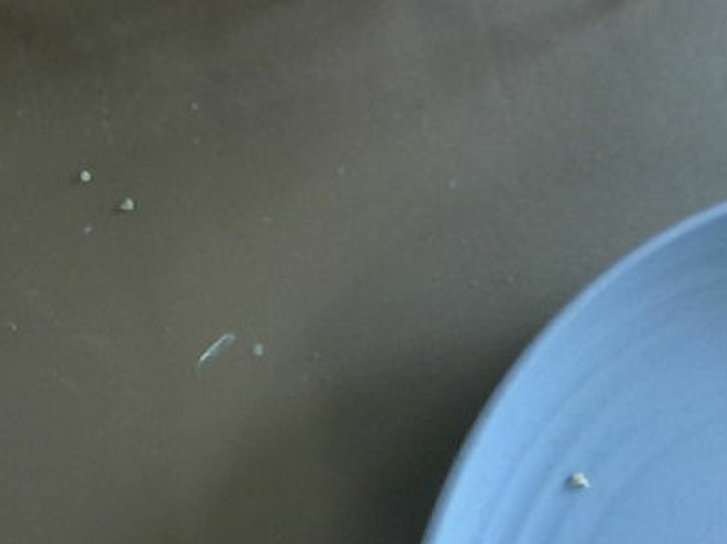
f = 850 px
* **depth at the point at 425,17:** 7.8 in.
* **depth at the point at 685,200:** 8.1 in.
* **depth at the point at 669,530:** 7.8 in.
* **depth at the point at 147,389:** 6.9 in.
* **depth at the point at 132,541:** 6.7 in.
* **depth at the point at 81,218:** 6.9 in.
